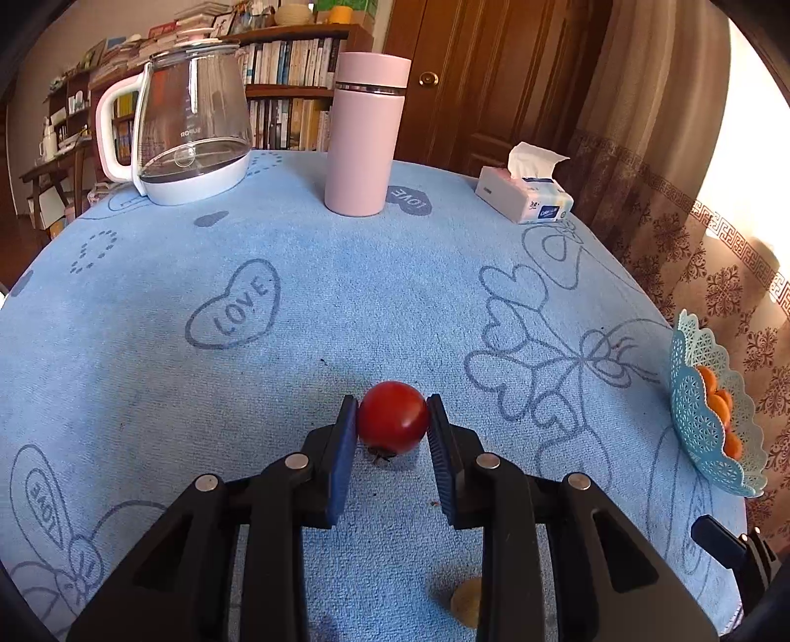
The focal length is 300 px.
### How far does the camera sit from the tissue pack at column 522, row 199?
The tissue pack at column 522, row 199 sits 33 cm from the camera.

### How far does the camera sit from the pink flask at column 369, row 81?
The pink flask at column 369, row 81 sits 19 cm from the camera.

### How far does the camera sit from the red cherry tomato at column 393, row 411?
The red cherry tomato at column 393, row 411 sits 11 cm from the camera.

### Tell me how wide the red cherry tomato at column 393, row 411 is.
Side to side, the width of the red cherry tomato at column 393, row 411 is about 3 cm.

